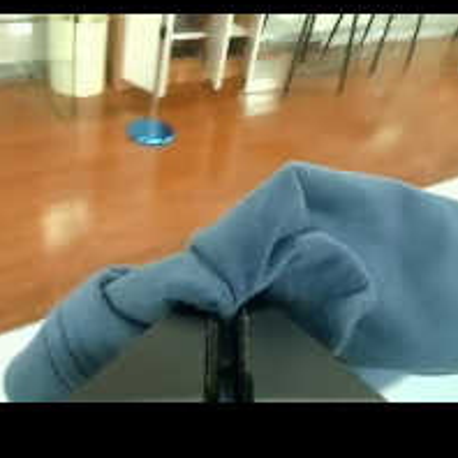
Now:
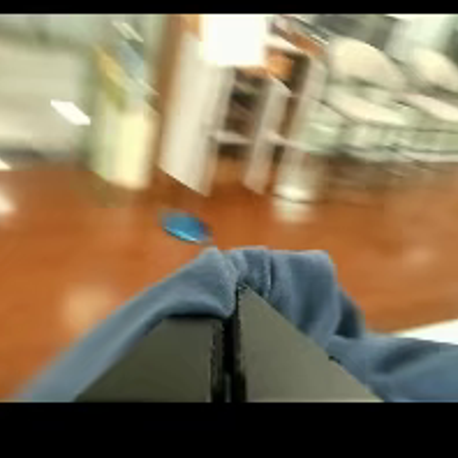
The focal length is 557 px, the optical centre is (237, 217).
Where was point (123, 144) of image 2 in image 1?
[75, 53]
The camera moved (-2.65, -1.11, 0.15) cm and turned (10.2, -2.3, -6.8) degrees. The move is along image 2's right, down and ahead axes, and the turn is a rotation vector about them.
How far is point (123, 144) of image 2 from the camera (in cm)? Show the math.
In image 1: (75, 53)
Lens distortion: small
With the camera's turn undone = (75, 53) rotated by (-10.2, 2.3, 6.8) degrees = (118, 142)
Disparity in x = 118 − 123 = -5 px, too small to triangulate
Estimated depth ≈ 264.6 cm
